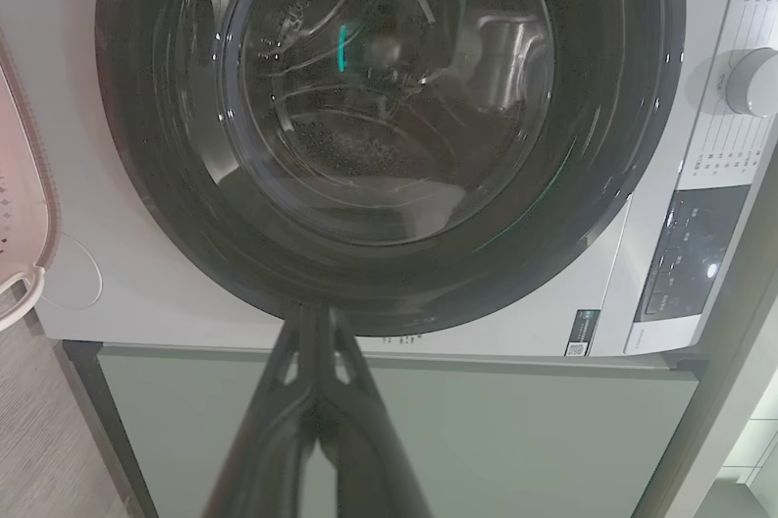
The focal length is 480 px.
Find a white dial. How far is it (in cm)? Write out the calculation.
Location: (764, 81)
Edges: (757, 115), (771, 49)
Apparent size = √((771 - 757)² + (115 - 49)²) = 67 px
Physical size ≈ 5.5 cm
Distance from the camera = focal length × physical size / apparent size = 480 × 5.5 / 67 = 39.4 cm
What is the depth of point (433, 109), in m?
0.47
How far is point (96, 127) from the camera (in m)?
0.49
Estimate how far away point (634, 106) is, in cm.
39.2
